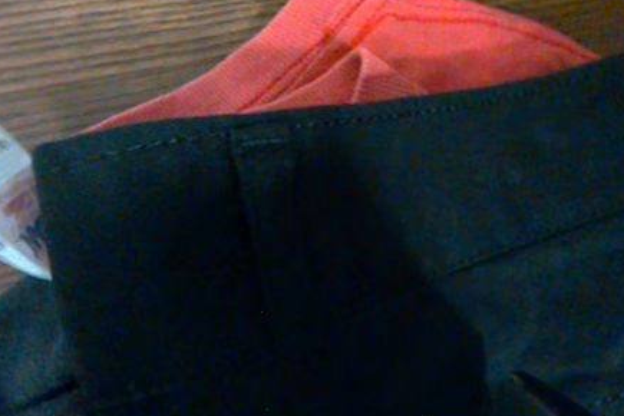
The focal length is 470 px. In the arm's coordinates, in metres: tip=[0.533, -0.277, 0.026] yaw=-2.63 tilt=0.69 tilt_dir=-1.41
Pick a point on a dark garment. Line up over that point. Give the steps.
Dark garment: at (303, 253)
Where the gripper would land: (324, 395)
Error right in the image ≈ -0.005 m
Error up in the image ≈ 0.028 m
Image right, in the arm's axes = (cos(yaw), sin(yaw)) = (cos(-2.63), sin(-2.63)) = (-0.872, -0.490)
Image up, in the arm's axes = (-sin(yaw), cos(yaw)) = (0.490, -0.872)
Move = error right * image right + error up * image up = -0.005 * (-0.872, -0.490) + 0.028 * (0.490, -0.872) = (0.018, -0.022) m
Goal = tip + move = (0.533, -0.277) + (0.018, -0.022) = (0.551, -0.299) m
Distance to move = sqrt(0.018^2 + (-0.022)^2) = 0.028 m
Lined up before the move (within 0.02 m)? 0.028 >= 0.02, so no
